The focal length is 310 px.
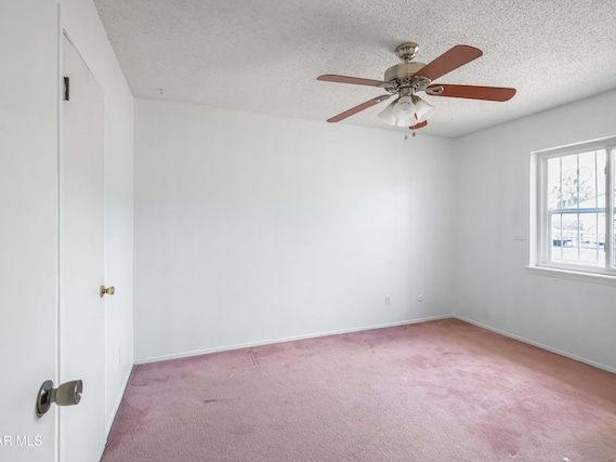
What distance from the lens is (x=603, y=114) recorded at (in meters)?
2.93

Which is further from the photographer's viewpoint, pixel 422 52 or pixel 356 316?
pixel 356 316

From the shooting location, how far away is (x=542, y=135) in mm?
3443

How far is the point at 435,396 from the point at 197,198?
2.88 metres

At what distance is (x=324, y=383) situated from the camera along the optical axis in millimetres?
2707

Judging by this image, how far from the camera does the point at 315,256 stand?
382cm

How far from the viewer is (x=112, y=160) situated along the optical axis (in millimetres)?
2216

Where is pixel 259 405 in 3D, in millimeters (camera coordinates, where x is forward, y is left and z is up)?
(2387, 370, -1333)

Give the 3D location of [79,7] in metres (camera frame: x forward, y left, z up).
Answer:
(1.52, 1.10, 1.08)

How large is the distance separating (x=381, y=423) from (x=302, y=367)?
40.4 inches

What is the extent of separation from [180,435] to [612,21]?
3790 millimetres

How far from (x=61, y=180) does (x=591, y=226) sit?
14.4 feet

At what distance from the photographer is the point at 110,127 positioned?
2.20m

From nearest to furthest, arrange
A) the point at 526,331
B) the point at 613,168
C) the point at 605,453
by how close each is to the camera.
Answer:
the point at 605,453 < the point at 613,168 < the point at 526,331

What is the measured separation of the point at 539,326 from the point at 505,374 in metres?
1.09

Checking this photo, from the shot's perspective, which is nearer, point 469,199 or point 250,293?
point 250,293

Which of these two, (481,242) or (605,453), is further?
(481,242)

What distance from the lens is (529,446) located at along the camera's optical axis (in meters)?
1.92

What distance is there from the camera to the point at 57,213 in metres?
1.13

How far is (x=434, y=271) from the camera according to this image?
177 inches

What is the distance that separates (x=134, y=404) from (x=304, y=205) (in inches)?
98.1

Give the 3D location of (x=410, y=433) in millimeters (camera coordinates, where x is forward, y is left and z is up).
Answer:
(2049, -682, -1340)

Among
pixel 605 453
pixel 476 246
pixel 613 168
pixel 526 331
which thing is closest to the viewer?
pixel 605 453
